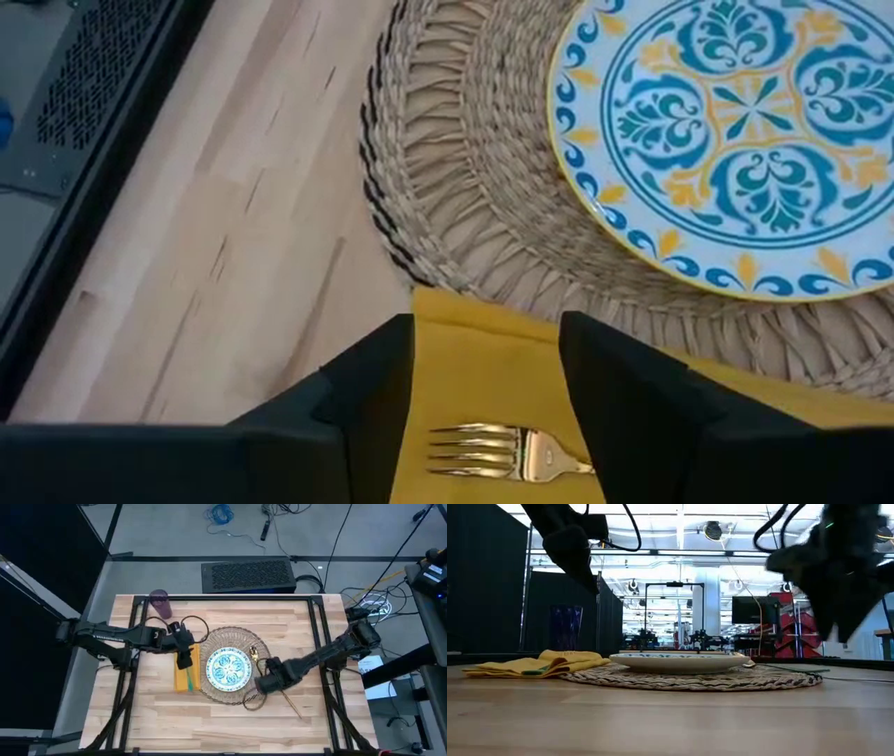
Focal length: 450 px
(1) In 3D, how far are the fingertips from the fork near (510, 452), in millimetres?
Solution: 132 mm
